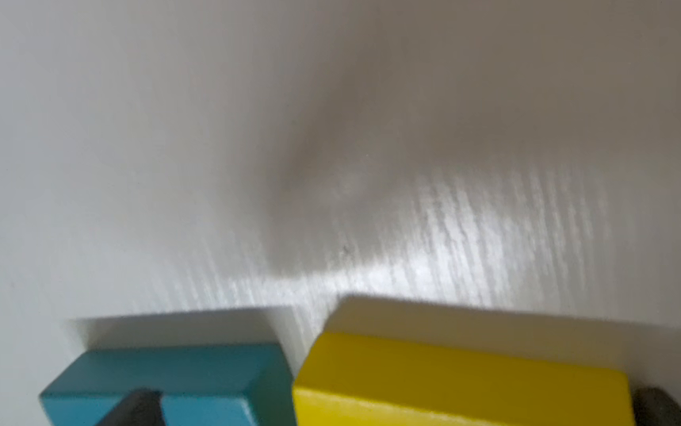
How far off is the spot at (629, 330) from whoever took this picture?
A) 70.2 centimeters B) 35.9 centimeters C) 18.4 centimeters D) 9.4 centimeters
D
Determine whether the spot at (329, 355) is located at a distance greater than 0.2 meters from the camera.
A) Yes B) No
B
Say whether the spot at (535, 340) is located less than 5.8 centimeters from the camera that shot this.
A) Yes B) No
B
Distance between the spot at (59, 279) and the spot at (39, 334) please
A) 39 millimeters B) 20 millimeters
B
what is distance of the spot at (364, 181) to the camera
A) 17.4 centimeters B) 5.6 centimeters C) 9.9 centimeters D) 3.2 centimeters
C
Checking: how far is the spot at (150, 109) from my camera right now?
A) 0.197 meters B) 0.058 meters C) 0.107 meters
C
